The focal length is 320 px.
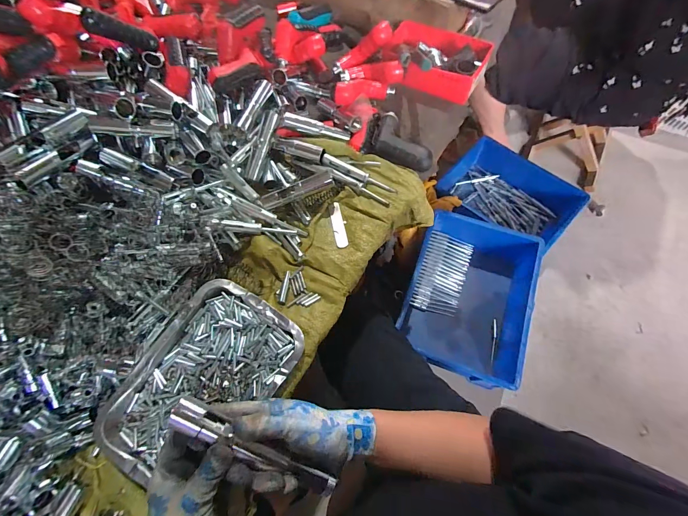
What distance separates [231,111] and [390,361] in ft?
1.787

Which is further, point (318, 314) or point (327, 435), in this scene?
point (318, 314)

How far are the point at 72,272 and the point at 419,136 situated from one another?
1.910ft

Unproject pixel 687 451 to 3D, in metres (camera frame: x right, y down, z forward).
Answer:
(0.949, 0.535, 0.880)

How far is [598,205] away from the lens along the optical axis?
3.763 ft

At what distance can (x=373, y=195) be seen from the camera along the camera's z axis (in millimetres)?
539

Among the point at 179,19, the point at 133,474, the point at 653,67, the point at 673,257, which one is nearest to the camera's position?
the point at 133,474

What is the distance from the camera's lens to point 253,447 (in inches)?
11.65

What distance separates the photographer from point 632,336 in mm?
983

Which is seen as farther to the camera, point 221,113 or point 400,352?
point 400,352

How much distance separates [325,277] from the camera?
49.2 centimetres

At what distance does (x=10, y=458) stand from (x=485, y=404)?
97.7 cm

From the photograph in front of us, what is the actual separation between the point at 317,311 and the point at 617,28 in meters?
0.948

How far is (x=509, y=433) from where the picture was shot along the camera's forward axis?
315mm

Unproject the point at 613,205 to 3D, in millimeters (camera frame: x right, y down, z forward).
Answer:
(954, -187, 1127)

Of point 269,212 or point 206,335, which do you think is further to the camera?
point 269,212

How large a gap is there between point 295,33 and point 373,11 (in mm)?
190

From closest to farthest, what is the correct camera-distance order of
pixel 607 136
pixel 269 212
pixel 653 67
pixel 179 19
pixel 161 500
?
pixel 161 500, pixel 269 212, pixel 179 19, pixel 653 67, pixel 607 136

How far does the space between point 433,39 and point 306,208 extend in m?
0.439

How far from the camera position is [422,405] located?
1.909 feet

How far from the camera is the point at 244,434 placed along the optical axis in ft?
0.951

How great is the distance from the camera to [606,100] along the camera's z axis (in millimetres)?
865

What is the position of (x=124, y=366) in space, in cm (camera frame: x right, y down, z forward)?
(-28.6, 14.1, 41.4)
